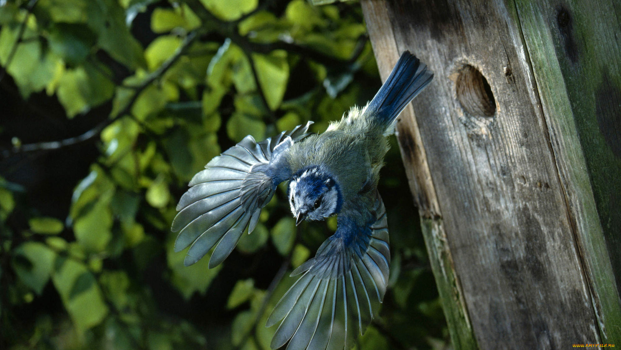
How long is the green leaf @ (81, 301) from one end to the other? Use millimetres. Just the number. 49
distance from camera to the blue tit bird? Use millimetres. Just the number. 298
